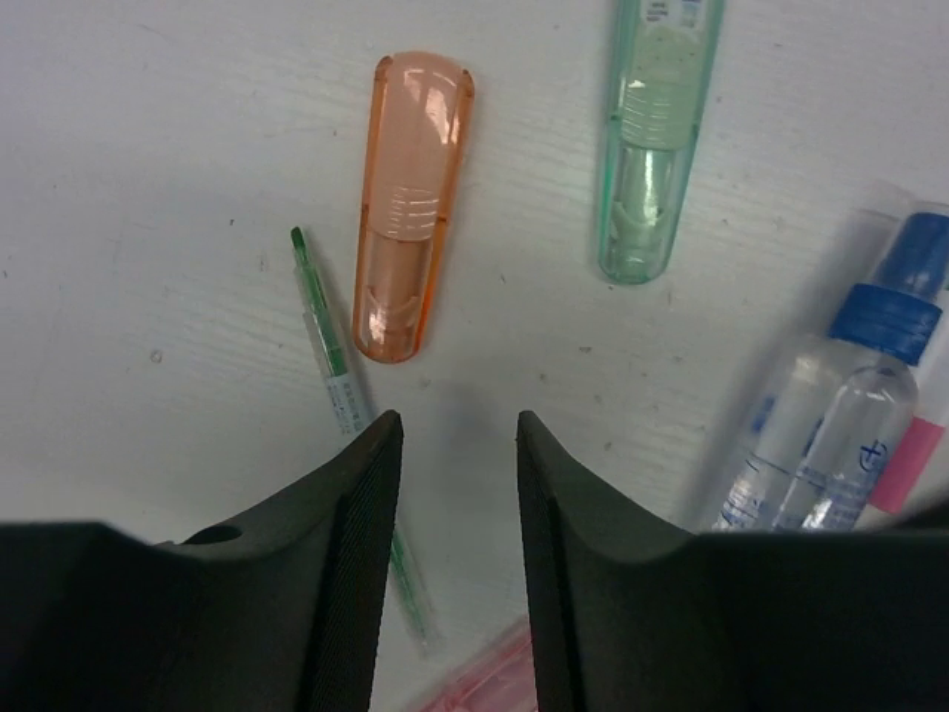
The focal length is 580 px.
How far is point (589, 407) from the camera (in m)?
0.18
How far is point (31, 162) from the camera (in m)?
0.17
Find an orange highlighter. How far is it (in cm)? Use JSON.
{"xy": [423, 95], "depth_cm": 15.3}
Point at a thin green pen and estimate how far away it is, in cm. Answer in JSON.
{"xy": [350, 407], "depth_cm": 18.1}
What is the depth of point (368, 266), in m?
0.16
